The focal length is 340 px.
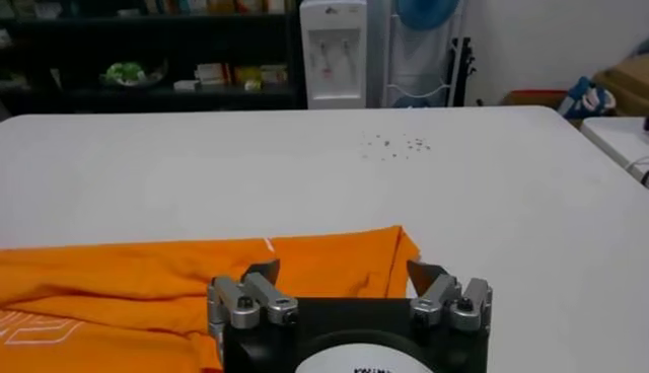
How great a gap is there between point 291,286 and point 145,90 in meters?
1.934

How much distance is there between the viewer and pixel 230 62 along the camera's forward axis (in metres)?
1.933

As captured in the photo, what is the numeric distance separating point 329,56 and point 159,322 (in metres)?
1.461

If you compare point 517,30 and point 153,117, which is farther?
point 517,30

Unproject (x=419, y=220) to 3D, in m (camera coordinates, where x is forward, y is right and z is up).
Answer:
(0.417, 0.113, -0.037)

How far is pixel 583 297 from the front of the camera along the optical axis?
318mm

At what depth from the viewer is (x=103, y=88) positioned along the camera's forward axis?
75.57 inches

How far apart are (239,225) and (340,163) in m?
0.190

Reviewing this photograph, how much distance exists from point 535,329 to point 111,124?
0.812 m

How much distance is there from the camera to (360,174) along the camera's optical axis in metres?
0.505

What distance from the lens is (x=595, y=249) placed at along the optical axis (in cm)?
36.3

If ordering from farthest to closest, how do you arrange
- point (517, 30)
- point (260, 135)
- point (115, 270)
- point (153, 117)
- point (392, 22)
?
point (517, 30) > point (392, 22) > point (153, 117) > point (260, 135) > point (115, 270)

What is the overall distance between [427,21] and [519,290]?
1375 millimetres

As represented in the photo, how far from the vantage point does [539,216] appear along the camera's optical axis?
41.1 centimetres

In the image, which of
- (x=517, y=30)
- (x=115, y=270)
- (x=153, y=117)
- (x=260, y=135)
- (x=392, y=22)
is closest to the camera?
(x=115, y=270)

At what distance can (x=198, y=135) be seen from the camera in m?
0.641

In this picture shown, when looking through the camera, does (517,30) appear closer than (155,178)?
No

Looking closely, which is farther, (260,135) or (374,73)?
(374,73)

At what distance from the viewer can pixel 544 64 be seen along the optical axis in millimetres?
1803

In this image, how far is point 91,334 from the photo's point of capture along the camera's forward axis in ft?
1.008

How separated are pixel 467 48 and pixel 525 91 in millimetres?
478

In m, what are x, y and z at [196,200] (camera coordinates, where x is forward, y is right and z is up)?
(0.473, -0.186, -0.014)

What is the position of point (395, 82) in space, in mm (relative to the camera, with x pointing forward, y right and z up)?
(1904, 385, 611)
